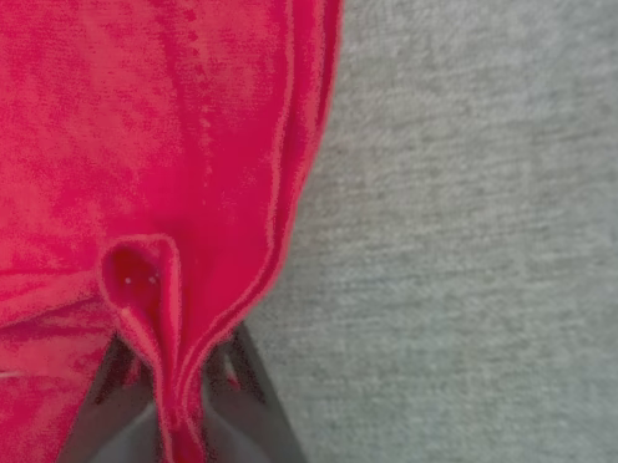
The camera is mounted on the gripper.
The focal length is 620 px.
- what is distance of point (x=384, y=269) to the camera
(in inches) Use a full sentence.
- The estimated depth of point (x=384, y=269) from the camera is 3.7 in.
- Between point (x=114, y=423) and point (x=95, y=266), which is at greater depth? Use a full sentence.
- Between point (x=114, y=423) and point (x=95, y=266), the more distant from the lens is point (x=95, y=266).
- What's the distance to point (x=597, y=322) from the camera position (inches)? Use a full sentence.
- The camera is separated from point (x=597, y=322) by 3.8 in.
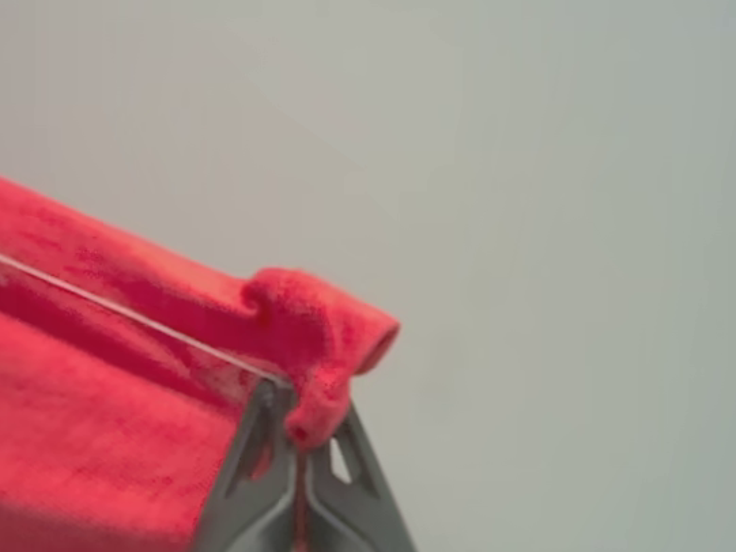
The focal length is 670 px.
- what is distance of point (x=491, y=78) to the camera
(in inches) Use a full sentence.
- The estimated depth of point (x=491, y=78) from the camera is 10.9 in.
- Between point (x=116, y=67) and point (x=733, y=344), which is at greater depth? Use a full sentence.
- Between point (x=116, y=67) and point (x=733, y=344), the more distant from the lens is point (x=733, y=344).
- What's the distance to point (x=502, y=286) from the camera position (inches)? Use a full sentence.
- The camera is separated from point (x=502, y=286) by 12.0 in.
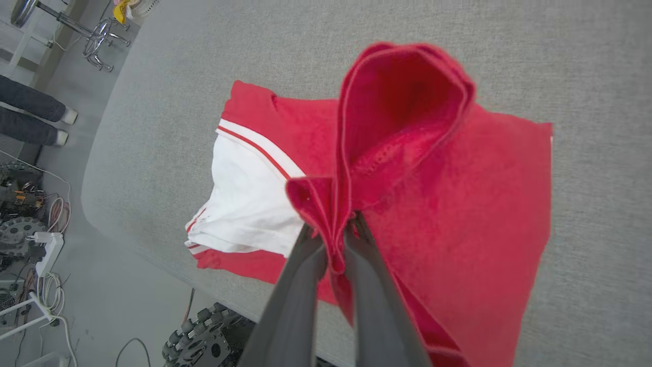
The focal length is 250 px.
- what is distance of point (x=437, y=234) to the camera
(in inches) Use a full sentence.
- The estimated depth of point (x=437, y=234) from the camera is 6.6 in.
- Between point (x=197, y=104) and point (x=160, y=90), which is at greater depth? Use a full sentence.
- Between point (x=197, y=104) and point (x=160, y=90), the more distant from the lens is point (x=160, y=90).
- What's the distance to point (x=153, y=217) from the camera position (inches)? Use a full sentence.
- The camera is separated from point (x=153, y=217) by 13.2 in.
